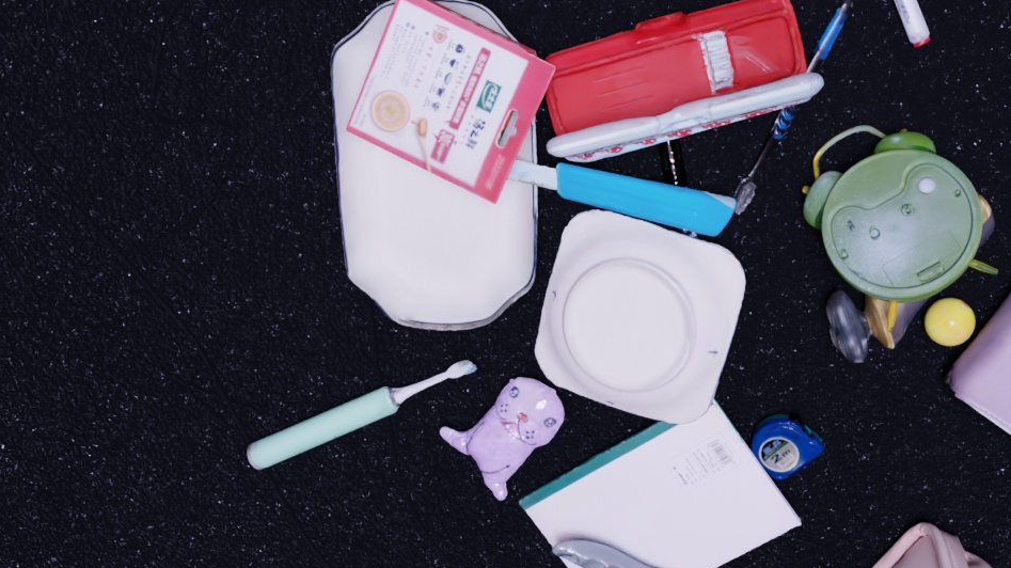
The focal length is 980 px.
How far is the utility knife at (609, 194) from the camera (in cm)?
77.5
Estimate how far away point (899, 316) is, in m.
0.76
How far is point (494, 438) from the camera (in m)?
0.84
